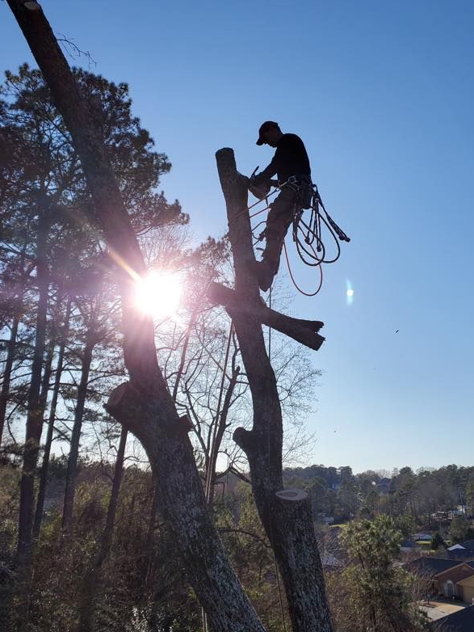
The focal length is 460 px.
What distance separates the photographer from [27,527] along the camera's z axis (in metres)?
11.4

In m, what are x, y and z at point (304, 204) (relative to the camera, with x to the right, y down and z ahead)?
(0.63, -1.04, 4.28)

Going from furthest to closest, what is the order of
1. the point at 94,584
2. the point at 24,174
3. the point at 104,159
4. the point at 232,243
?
the point at 24,174 → the point at 94,584 → the point at 232,243 → the point at 104,159

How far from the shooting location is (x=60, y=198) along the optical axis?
11.5 m

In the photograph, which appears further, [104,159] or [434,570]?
[434,570]

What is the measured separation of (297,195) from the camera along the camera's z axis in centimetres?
417

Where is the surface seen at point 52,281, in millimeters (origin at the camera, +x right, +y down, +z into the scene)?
(-4737, -892, 11796)

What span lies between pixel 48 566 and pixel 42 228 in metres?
7.63

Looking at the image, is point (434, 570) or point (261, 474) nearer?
point (261, 474)

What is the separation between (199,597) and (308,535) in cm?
87

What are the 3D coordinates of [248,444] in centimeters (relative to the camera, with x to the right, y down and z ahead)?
(8, 94, 339)

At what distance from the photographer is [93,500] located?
15153mm

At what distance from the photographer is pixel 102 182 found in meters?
3.17

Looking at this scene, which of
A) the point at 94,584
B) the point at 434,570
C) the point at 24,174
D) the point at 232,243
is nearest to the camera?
the point at 232,243

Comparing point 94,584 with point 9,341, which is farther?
point 9,341

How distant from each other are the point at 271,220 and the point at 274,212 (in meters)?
0.07

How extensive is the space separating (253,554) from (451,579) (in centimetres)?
3596

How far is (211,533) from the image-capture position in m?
2.70

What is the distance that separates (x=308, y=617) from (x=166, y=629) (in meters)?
8.60

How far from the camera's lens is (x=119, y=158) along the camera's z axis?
39.5ft

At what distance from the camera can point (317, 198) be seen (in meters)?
4.43

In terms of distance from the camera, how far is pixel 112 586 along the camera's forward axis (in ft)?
28.3

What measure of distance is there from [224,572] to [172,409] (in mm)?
981
